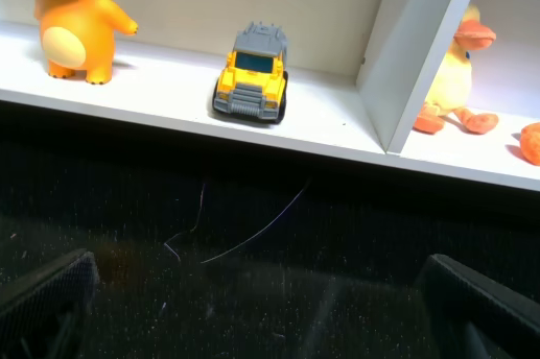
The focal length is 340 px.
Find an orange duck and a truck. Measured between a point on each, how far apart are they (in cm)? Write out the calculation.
Orange duck: at (79, 30), depth: about 29.6 cm
Truck: at (251, 71), depth: about 28.6 cm
Gap across the image: about 15.6 cm
Depth gap = 29.6 - 28.6 = 1.0 cm
Distance = sqrt(gap across the image^2 + depth gap^2) = sqrt(15.6^2 + 1.0^2) = 15.6 cm
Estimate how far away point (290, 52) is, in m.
0.440
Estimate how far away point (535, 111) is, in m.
0.402
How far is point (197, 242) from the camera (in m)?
0.308
